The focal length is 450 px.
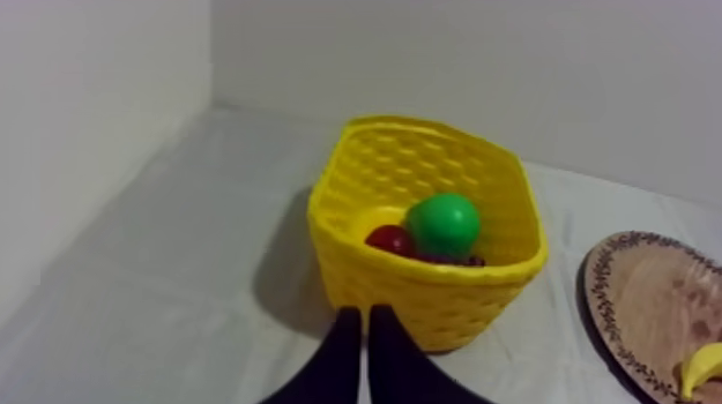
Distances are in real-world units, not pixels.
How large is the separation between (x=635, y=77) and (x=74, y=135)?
29.42 inches

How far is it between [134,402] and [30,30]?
34.0cm

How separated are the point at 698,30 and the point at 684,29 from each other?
28mm

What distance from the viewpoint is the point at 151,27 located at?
50.4 centimetres

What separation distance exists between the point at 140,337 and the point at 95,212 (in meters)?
0.205

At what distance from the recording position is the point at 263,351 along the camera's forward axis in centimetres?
33.9

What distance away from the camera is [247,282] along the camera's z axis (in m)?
0.401

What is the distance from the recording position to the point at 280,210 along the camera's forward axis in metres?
0.498

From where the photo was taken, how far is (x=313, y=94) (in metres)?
0.669

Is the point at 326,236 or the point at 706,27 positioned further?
the point at 706,27

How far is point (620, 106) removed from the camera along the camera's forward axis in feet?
1.926

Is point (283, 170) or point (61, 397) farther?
point (283, 170)

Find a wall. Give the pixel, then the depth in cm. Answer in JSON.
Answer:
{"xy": [82, 129], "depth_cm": 41.5}

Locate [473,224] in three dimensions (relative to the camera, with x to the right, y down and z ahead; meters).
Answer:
(0.109, 0.022, 0.426)

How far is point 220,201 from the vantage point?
1.651 feet

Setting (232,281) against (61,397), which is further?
(232,281)

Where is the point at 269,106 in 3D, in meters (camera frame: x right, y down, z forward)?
(-0.144, -0.152, 0.690)

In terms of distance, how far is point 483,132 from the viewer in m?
0.650
